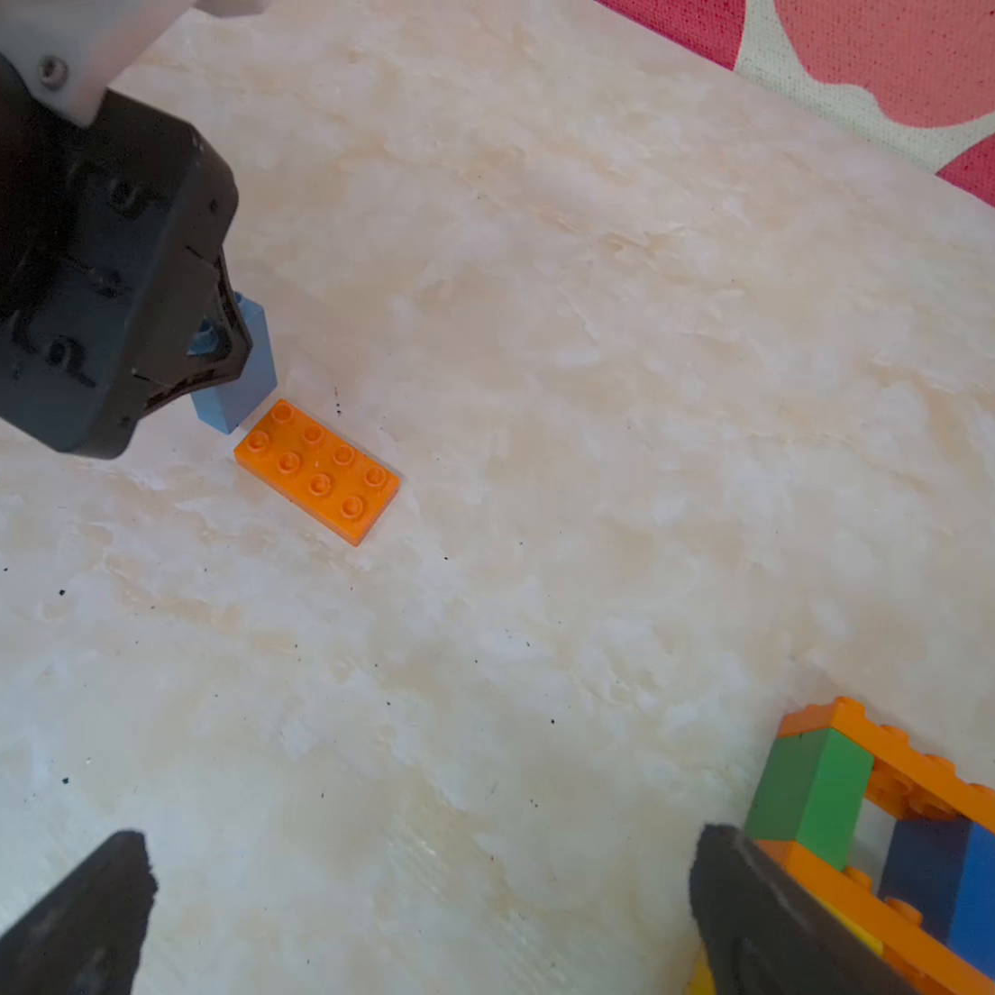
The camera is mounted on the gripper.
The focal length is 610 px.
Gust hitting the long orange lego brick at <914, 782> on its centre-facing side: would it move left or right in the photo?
Right
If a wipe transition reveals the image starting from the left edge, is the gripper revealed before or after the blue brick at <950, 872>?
Before
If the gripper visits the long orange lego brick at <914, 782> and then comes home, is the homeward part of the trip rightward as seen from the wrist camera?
No
